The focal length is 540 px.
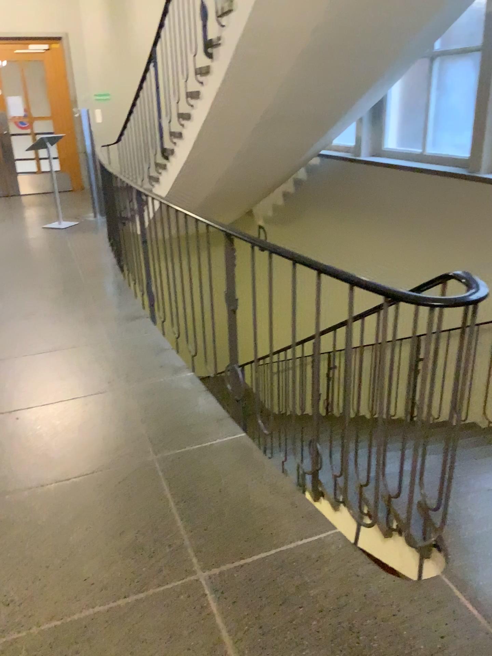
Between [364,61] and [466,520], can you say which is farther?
[364,61]

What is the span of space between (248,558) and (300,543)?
182 millimetres

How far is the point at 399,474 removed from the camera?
6.06 ft

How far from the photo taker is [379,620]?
5.08 feet

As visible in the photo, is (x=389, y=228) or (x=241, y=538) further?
(x=389, y=228)

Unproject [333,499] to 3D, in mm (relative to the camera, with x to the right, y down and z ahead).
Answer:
(453, 919, 2791)

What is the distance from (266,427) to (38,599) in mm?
2130

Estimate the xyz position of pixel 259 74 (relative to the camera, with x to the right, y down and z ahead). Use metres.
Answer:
(0.10, -1.72, 3.79)

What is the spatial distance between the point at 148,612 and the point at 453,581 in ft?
3.06

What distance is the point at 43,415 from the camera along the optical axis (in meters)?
2.68

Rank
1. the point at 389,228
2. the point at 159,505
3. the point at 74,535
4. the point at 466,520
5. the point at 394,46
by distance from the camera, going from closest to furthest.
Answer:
1. the point at 466,520
2. the point at 74,535
3. the point at 159,505
4. the point at 394,46
5. the point at 389,228

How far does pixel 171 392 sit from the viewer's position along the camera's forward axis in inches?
111

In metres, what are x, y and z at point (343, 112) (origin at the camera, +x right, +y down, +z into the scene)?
(0.83, -1.75, 4.57)

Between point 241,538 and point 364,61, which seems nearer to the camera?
point 241,538

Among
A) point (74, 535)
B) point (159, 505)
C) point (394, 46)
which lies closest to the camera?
point (74, 535)

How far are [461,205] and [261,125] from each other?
1716 millimetres

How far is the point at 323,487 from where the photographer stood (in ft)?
9.90

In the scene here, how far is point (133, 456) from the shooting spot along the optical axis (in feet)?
7.64

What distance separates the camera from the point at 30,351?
3.40 metres

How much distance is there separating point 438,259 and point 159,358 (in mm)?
2578

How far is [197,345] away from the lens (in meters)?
2.82

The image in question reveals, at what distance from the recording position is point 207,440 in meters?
2.41

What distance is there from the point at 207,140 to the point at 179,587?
3833 mm
